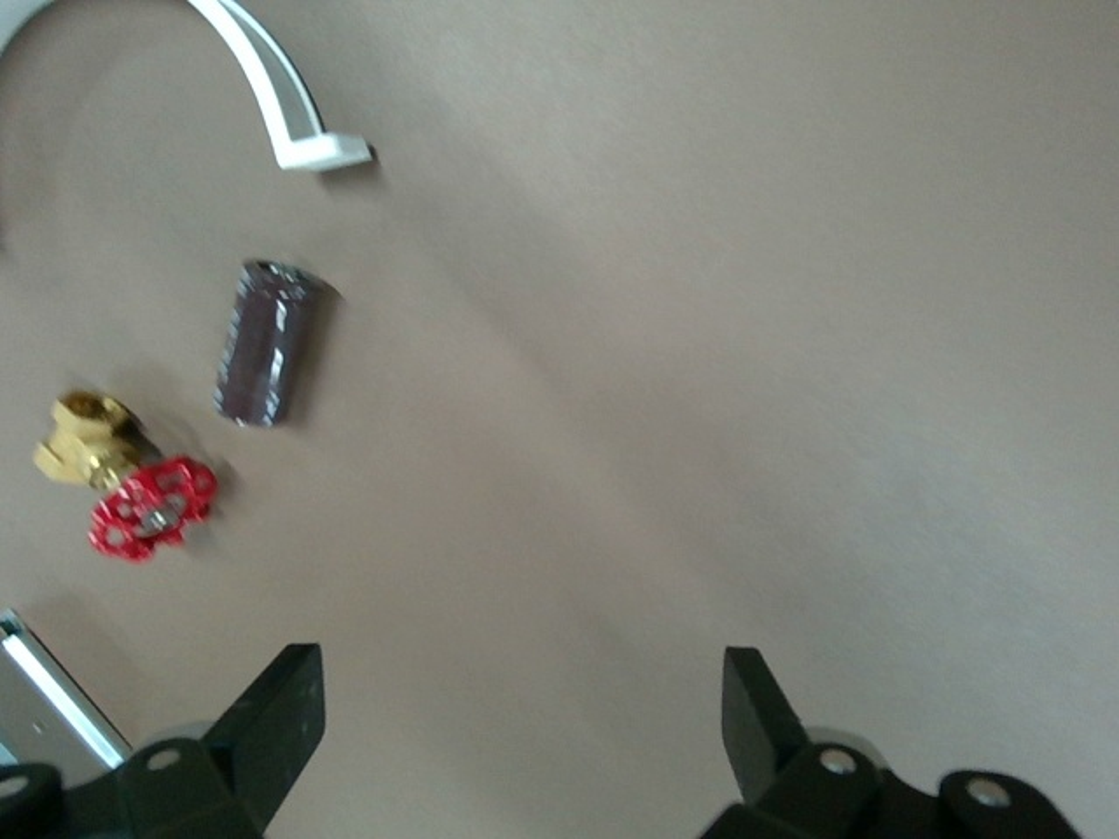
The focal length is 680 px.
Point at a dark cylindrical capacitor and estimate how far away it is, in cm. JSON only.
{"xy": [268, 341], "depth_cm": 26.2}
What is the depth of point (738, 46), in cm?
23.9
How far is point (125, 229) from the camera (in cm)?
28.3
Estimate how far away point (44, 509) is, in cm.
32.4
